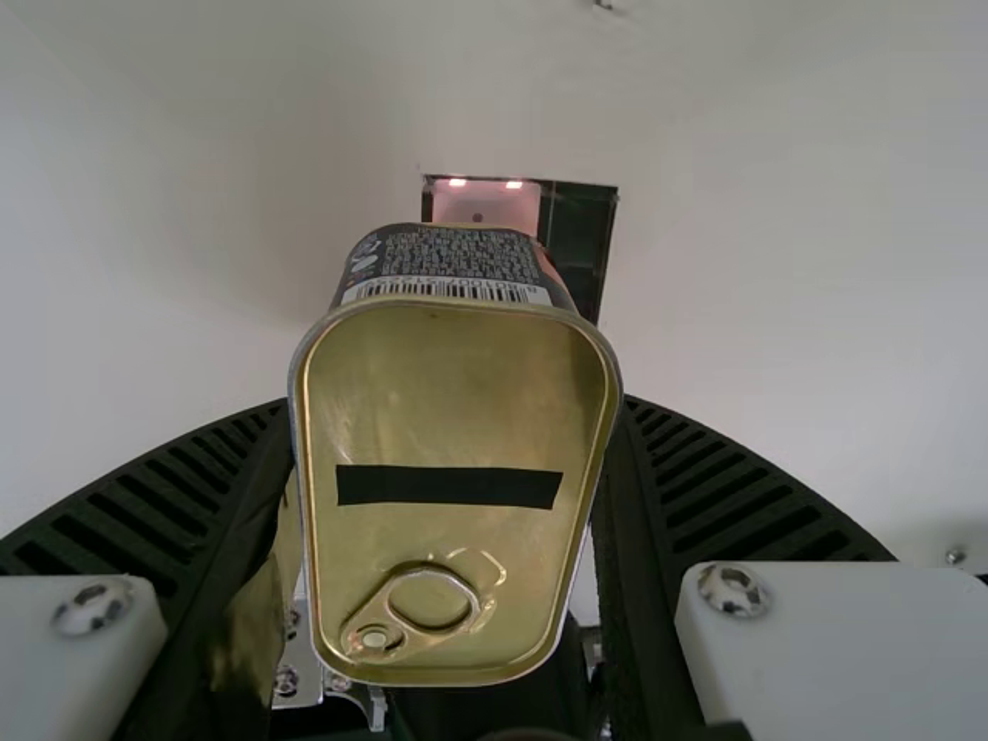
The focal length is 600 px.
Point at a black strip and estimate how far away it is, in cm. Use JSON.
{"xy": [362, 485], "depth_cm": 10.8}
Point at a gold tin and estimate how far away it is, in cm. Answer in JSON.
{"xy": [454, 417], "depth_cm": 10.6}
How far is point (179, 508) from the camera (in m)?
0.088
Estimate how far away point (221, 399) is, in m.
0.219
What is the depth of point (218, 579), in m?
0.078
